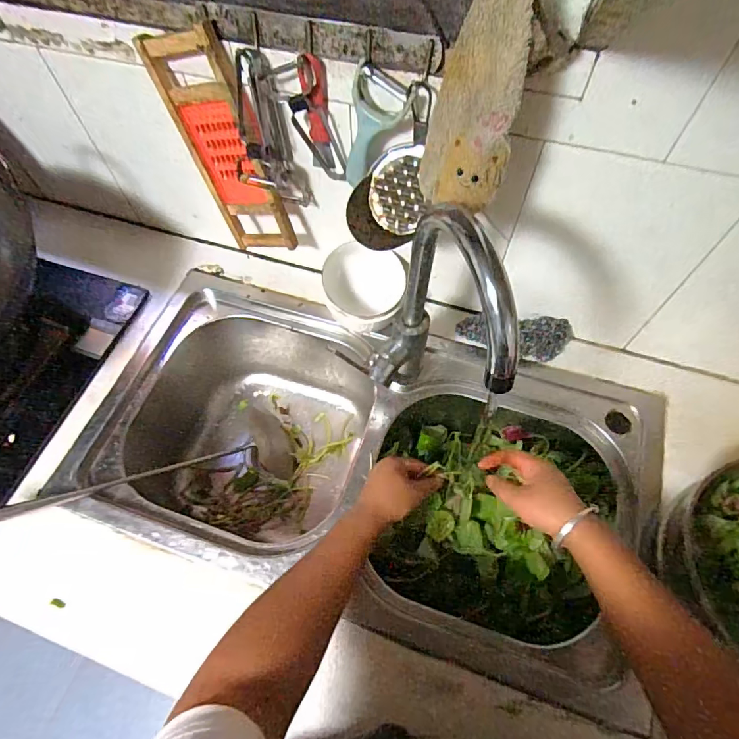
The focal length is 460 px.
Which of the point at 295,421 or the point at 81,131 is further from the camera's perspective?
the point at 295,421

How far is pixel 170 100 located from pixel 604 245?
1.676 feet

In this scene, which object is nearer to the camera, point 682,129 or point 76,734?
point 682,129

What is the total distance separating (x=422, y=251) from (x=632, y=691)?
0.49m

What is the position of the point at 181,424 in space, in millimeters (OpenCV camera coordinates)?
(-303, 88, 739)

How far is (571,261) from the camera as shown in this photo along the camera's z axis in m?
0.56

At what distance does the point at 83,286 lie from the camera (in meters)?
0.69

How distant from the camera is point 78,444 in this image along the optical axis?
609mm

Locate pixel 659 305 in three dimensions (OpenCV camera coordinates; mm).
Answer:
(357, -79, 568)

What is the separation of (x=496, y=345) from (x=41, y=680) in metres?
1.38

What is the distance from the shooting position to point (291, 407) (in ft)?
2.69

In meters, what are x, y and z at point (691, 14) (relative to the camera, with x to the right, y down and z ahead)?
(0.233, -0.256, 0.334)

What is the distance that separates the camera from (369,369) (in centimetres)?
56.3

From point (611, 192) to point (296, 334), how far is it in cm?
45.9

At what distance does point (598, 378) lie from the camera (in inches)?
24.40

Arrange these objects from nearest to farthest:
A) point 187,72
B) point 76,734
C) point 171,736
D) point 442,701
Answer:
1. point 171,736
2. point 442,701
3. point 187,72
4. point 76,734

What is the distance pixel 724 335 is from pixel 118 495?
2.641ft

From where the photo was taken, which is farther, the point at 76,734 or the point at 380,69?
the point at 76,734

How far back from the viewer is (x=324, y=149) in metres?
0.54

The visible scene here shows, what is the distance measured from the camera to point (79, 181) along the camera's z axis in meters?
0.72

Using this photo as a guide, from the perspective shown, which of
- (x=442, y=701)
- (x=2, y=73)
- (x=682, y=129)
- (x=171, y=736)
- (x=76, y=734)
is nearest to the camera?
(x=171, y=736)

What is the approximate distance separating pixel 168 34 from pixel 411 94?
0.837 feet

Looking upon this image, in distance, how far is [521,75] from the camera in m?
0.34
